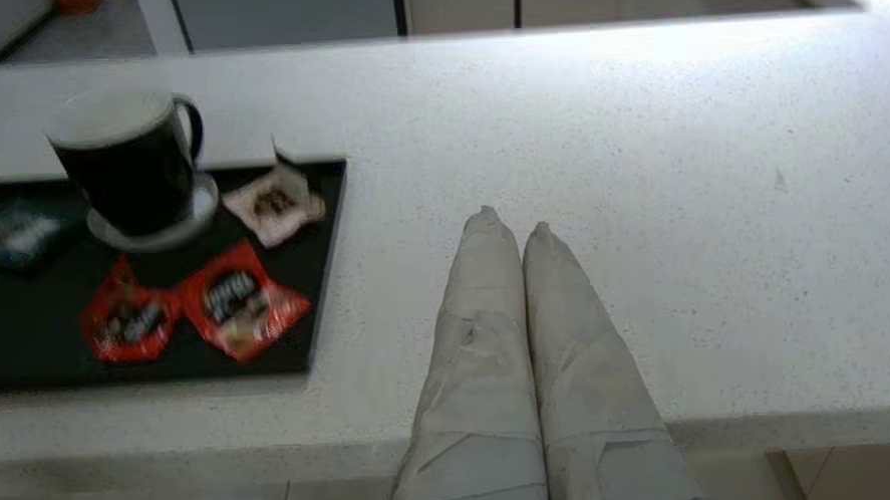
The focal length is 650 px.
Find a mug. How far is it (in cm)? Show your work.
Position in the image: (124, 151)
Endpoints: (124, 92), (124, 234)
Size in the image = 234 - 92 = 142 px
Real size: about 10.4 cm
Distance = focal length * real size / size in the image = 650 * 10.4 / 142 = 47.6 cm
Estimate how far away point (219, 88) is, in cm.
66.3
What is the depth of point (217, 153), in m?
0.584
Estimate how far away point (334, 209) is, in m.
0.505
